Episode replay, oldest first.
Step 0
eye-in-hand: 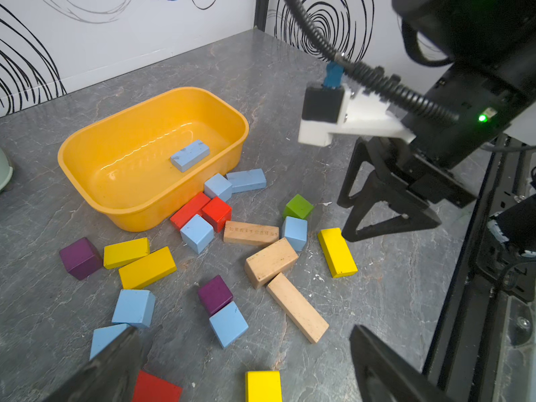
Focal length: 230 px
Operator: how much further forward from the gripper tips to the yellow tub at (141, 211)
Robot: 0.161 m
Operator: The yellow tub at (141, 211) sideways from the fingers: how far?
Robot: 0.118 m left
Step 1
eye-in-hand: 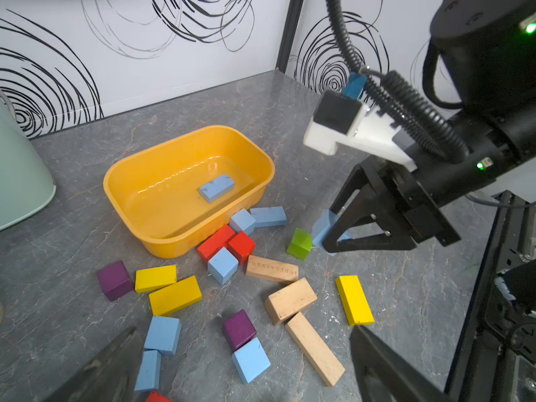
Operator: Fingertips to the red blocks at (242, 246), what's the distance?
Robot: 0.227 m
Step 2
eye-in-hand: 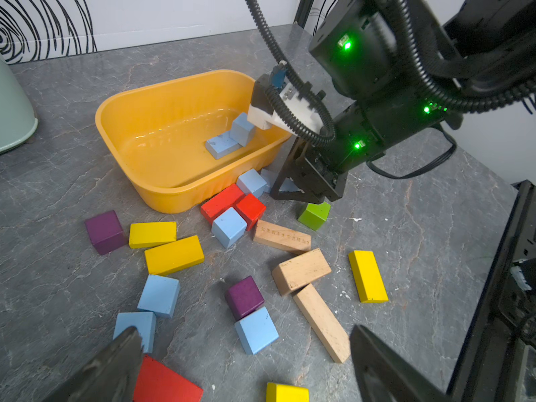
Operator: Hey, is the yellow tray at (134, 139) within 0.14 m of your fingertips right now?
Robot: no
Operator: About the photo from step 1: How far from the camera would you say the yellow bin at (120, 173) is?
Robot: 0.338 m
